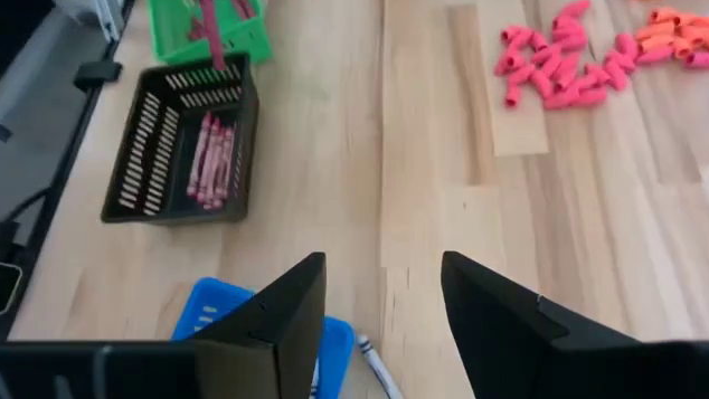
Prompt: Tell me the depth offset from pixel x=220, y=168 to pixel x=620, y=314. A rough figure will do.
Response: around -97 millimetres

